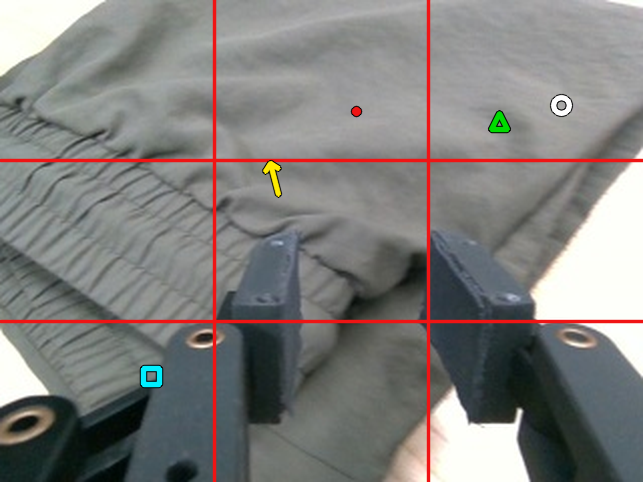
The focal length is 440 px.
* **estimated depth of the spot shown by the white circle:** 6 in
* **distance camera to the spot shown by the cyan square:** 5 in
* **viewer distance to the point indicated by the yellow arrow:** 6 in
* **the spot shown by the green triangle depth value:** 6 in
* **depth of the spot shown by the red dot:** 7 in
